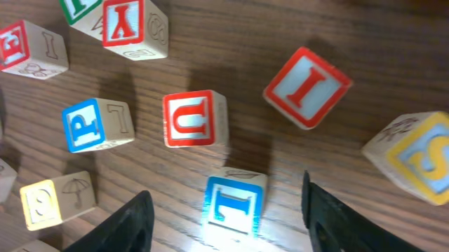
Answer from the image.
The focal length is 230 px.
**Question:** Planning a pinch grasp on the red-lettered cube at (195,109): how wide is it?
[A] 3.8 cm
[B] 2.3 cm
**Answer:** [A]

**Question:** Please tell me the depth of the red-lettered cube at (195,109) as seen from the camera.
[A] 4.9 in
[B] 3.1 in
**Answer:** [A]

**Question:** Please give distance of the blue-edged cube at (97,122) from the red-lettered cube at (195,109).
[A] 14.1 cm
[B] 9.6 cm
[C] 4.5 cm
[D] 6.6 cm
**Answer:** [D]

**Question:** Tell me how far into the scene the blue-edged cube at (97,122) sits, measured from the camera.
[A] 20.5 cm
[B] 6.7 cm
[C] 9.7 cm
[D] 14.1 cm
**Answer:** [D]

